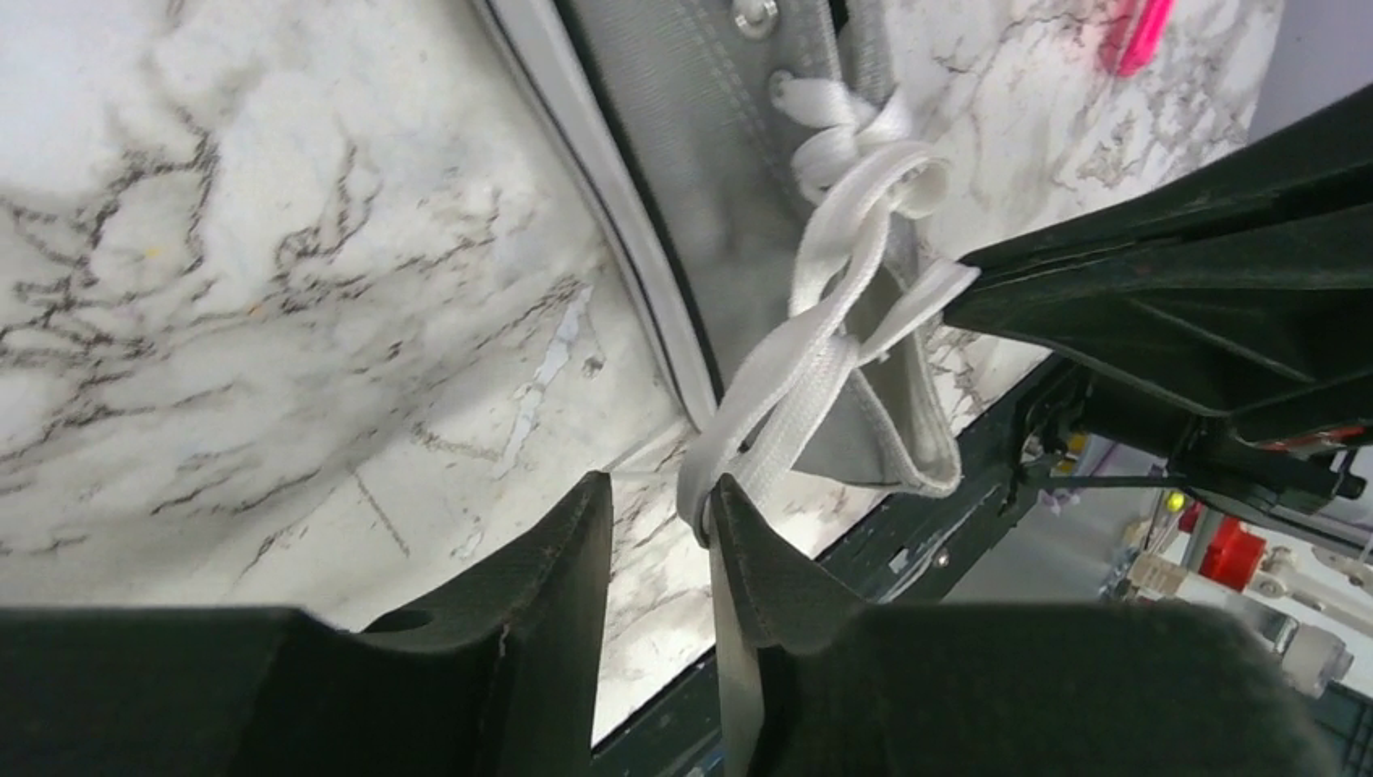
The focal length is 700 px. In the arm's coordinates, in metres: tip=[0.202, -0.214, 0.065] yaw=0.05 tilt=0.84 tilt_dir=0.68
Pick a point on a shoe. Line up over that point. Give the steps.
Shoe: pixel (722, 104)
Where the gripper would land: (527, 407)
Offset right in the picture ≈ 0.032 m
Offset up in the picture ≈ 0.075 m
Picture right, in the arm's axes = (cos(yaw), sin(yaw)) = (cos(0.05), sin(0.05)) = (0.999, 0.050)
Picture up, in the arm's axes = (-sin(yaw), cos(yaw)) = (-0.050, 0.999)
Move = offset right × picture right + offset up × picture up = 0.032 × (0.999, 0.050) + 0.075 × (-0.050, 0.999) = (0.028, 0.077) m
Target = tip + move = (0.202, -0.214) + (0.028, 0.077) = (0.230, -0.137) m
Distance to move = √(0.028² + 0.077²) = 0.082 m
Already lined up (within 0.02 m)? 0.082 ≥ 0.02, so no
